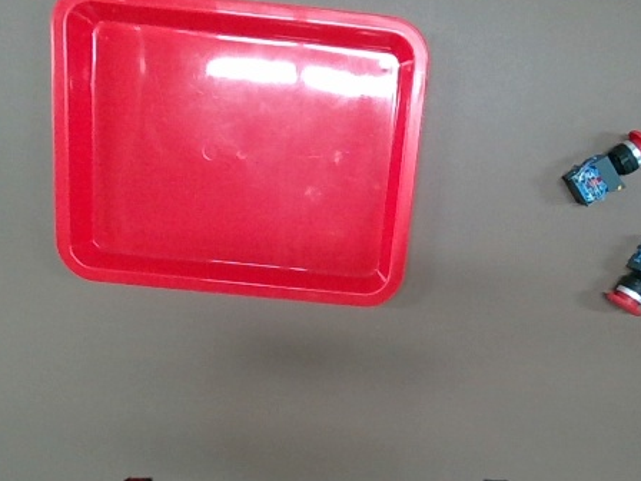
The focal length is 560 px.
[request] depth from camera for the red buttons at (610, 171)
Measure in cm. Leave out the unit.
[reply] 50.4
[request] Need depth of the red tray at (235, 142) from the camera. Measure in cm. Leave out the unit.
[reply] 54.5
[request] How far away does point (236, 258) sit from the point where this was shot? Measure in cm. Leave out the unit.
[reply] 56.2
[request] Is point (159, 433) less than 80 centimeters from the camera? Yes or no?
[reply] Yes.
[request] From this vantage point, how far off is point (251, 109)? Measure in cm. Leave out the unit.
[reply] 54.0
